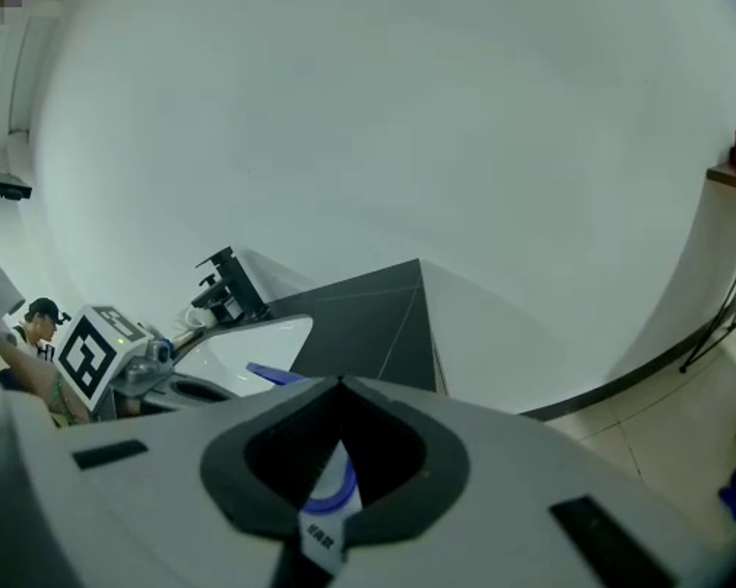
- Report the depth value at point <275, 280>.
- Close to 512 millimetres.
- Depth of point <232, 248> from the viewer?
- The depth is 480 millimetres.
- depth from camera for point <281, 264>
- 486 millimetres, roughly.
- Estimate the camera's range to point <469, 95>.
- I'd say 273 millimetres.
